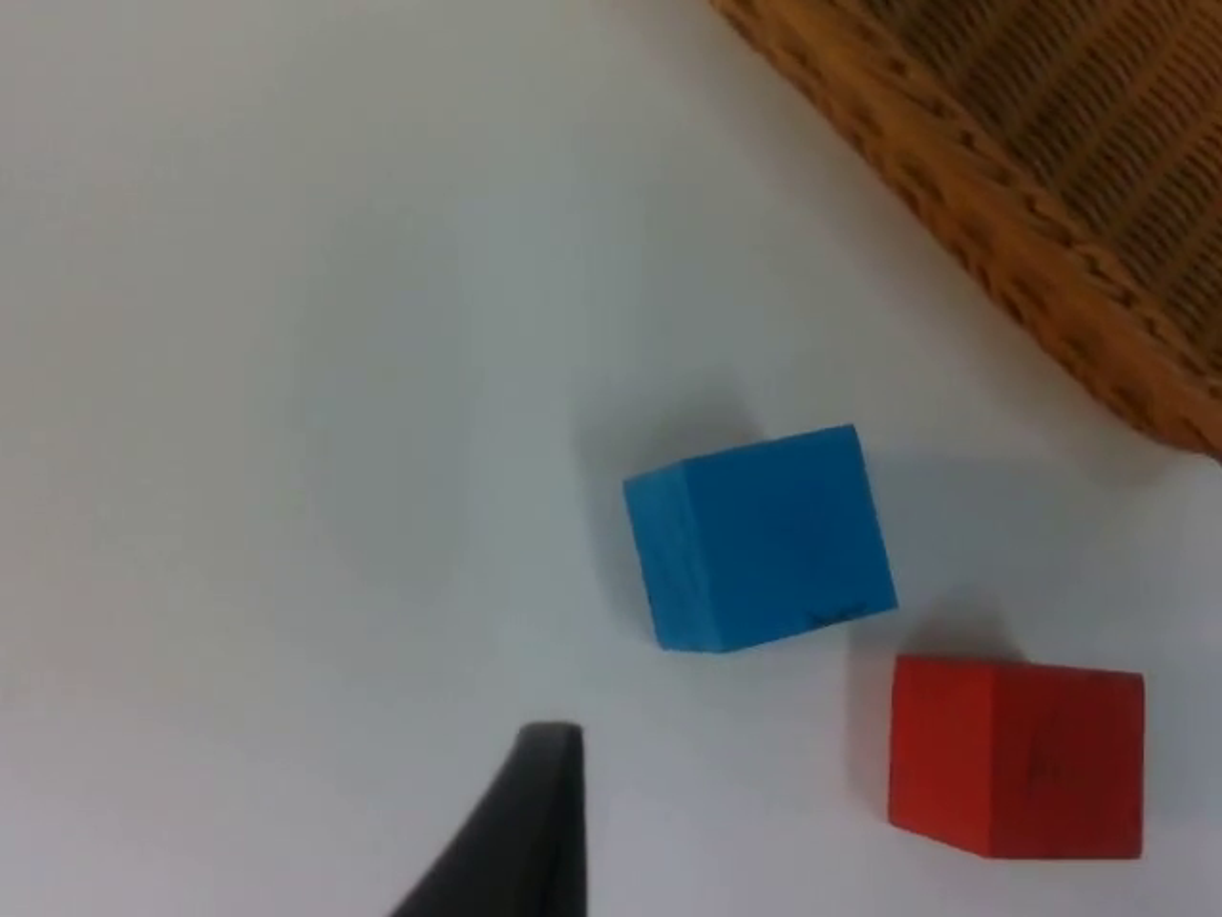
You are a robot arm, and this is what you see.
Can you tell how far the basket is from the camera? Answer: From the viewpoint of this photo, the basket is 37.5 cm away.
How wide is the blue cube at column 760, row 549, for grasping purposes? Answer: To grasp the blue cube at column 760, row 549, the gripper must open about 6.5 cm.
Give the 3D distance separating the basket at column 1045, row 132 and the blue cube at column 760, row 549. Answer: The segment joining the basket at column 1045, row 132 and the blue cube at column 760, row 549 has a length of 18.4 cm.
